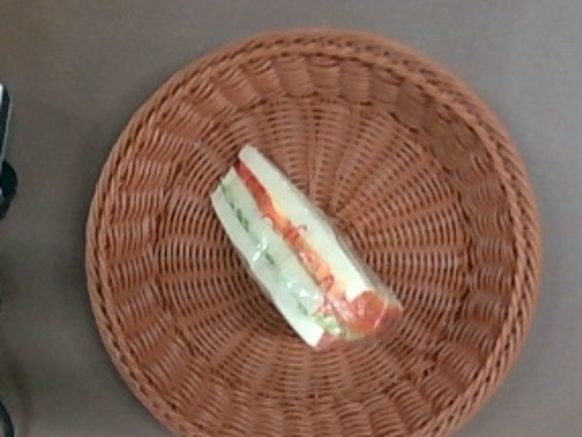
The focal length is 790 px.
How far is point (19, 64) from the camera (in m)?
0.552
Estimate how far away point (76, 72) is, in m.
0.550
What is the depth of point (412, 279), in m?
0.548
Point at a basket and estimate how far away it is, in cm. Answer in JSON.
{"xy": [186, 358], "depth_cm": 56.7}
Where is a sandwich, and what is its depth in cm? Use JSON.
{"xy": [302, 251], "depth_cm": 46.0}
